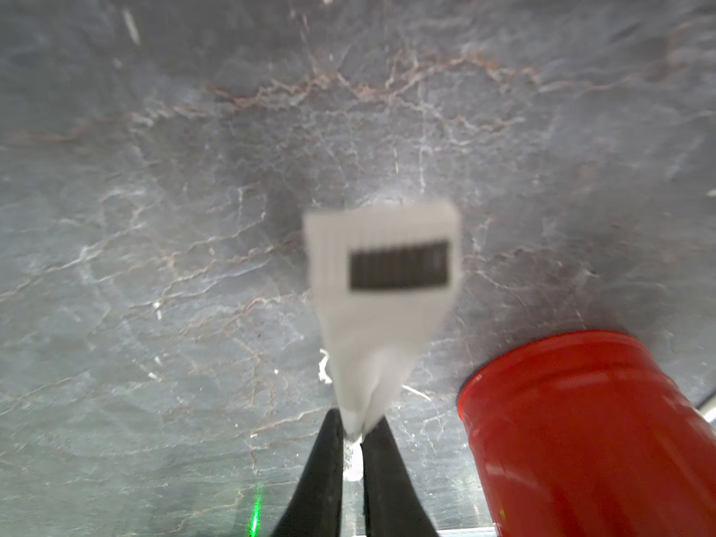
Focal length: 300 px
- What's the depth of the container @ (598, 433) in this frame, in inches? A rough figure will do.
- Around 4 in
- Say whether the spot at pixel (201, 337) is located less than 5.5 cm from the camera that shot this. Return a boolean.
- False
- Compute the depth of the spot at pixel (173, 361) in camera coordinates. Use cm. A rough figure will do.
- Around 13 cm
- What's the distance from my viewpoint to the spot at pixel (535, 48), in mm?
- Around 64 mm
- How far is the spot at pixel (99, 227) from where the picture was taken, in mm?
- Around 85 mm
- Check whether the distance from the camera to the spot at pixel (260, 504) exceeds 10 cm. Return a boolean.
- True
